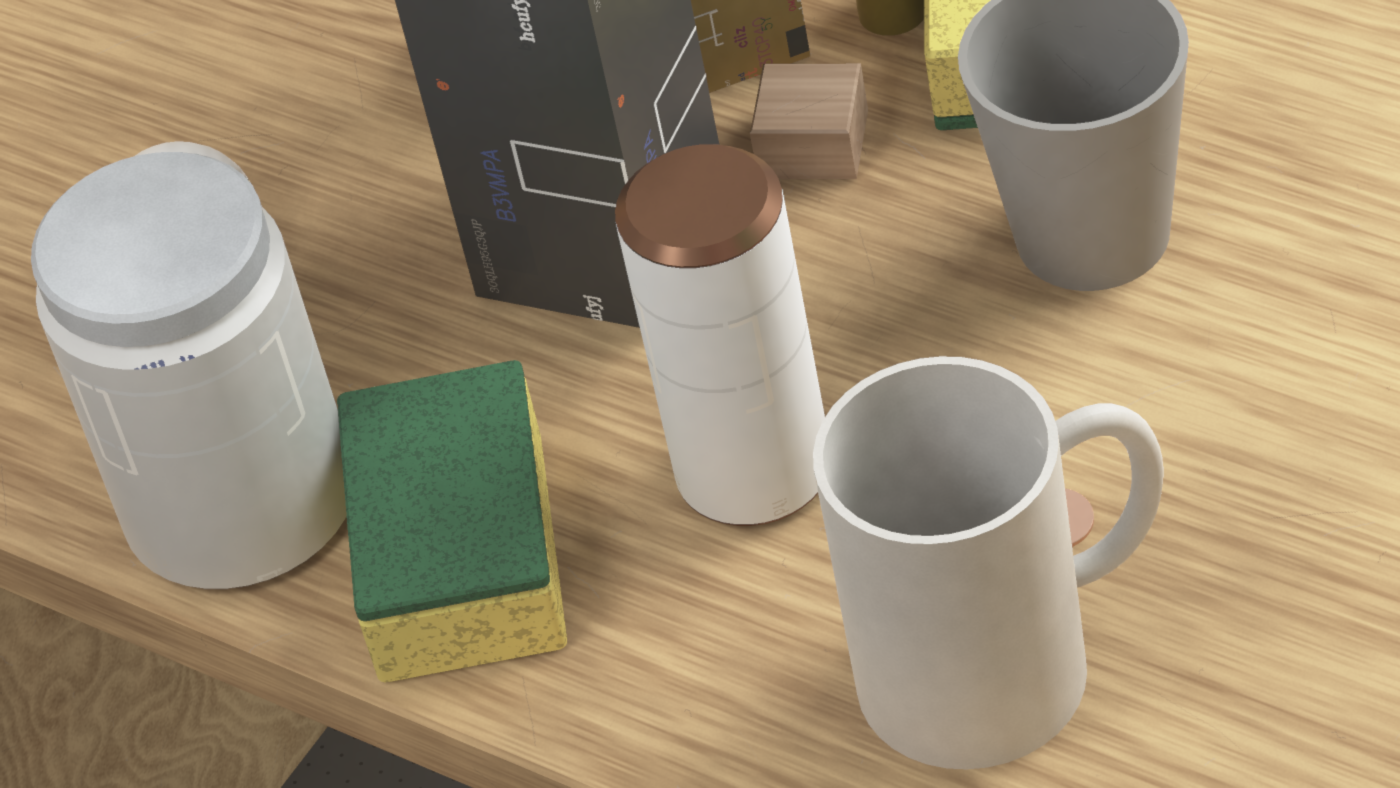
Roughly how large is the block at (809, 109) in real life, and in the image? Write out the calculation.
Physical size ~ 4.1 cm
Endpoints: (809, 64), (809, 178)
Apparent size = 178 - 64 = 114 px
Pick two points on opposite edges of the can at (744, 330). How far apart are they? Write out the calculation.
Physical size ~ 5.2 cm
Endpoints: (646, 353), (805, 316)
Apparent size = sqrt((805 - 646)**2 + (353 - 316)**2) = 163 px
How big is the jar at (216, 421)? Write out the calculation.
Physical size ~ 15.1 cm
Endpoints: (115, 162), (277, 575)
Apparent size = sqrt((277 - 115)**2 + (575 - 162)**2) = 444 px
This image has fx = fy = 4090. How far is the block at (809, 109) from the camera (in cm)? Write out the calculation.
Depth = focal length * physical size / apparent size = 4090 * 4.1 / 114 = 147.1 cm
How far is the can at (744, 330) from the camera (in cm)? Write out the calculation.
Depth = focal length * physical size / apparent size = 4090 * 5.2 / 163 = 130.5 cm
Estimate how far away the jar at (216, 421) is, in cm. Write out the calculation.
Depth = focal length * physical size / apparent size = 4090 * 15.1 / 444 = 139.1 cm
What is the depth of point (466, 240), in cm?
142.8
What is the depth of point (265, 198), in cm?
150.0
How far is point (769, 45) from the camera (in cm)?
149.6
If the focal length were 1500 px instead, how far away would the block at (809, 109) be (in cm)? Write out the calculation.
Depth = focal length * physical size / apparent size = 1500 * 4.1 / 114 = 53.9 cm
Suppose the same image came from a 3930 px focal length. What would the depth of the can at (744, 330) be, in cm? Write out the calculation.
Depth = focal length * physical size / apparent size = 3930 * 5.2 / 163 = 125.4 cm
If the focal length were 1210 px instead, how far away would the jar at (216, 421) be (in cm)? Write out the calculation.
Depth = focal length * physical size / apparent size = 1210 * 15.1 / 444 = 41.2 cm
